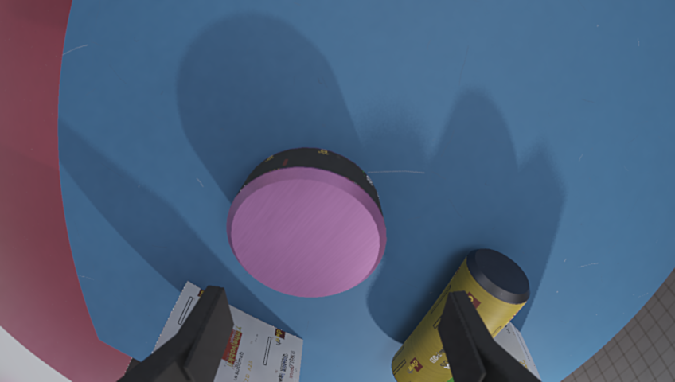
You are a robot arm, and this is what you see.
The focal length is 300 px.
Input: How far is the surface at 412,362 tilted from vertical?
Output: 26 deg.
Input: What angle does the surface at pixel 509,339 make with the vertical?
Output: 0 deg.
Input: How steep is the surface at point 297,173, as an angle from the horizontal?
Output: 45 deg.
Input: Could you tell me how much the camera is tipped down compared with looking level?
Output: 62 deg.
